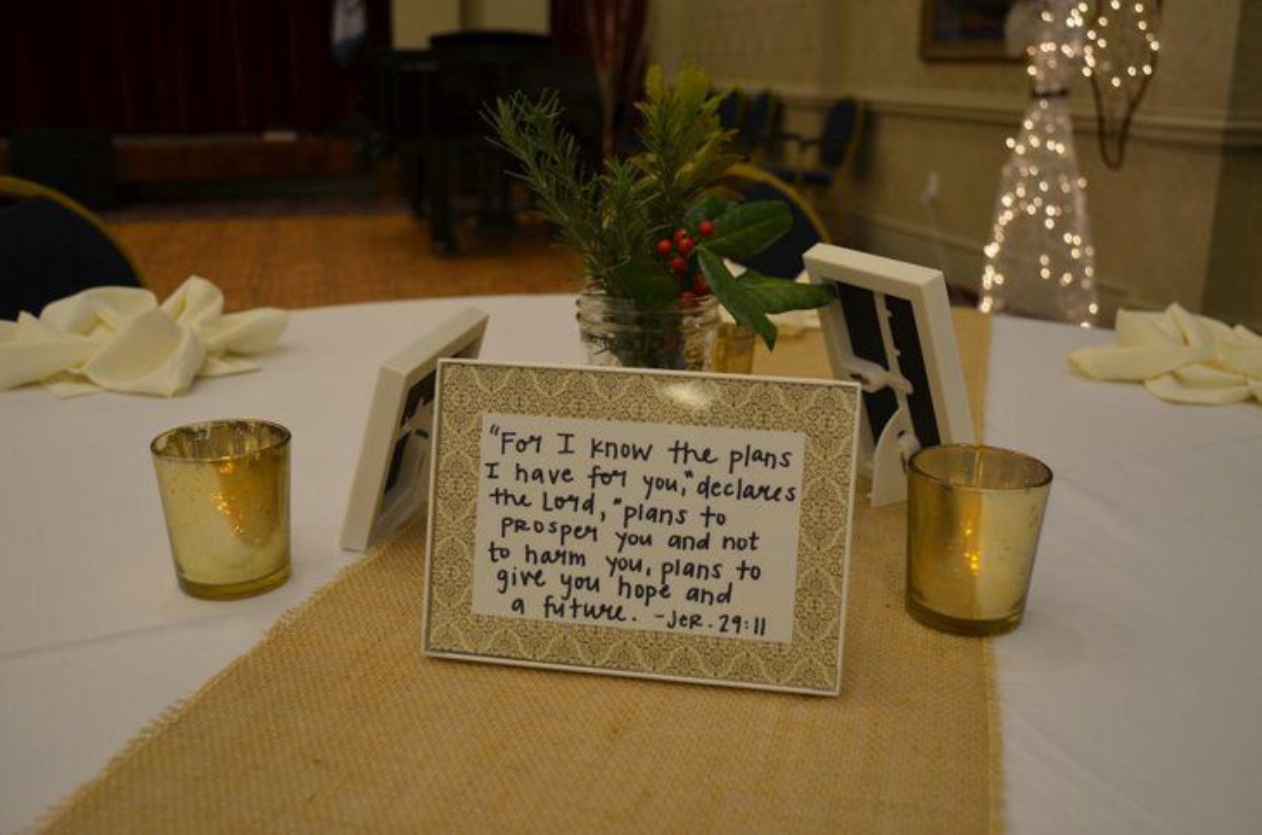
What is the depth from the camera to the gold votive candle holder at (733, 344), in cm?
108.3
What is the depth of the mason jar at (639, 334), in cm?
81.5
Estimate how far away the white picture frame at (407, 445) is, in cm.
84.4
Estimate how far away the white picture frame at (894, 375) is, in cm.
88.3
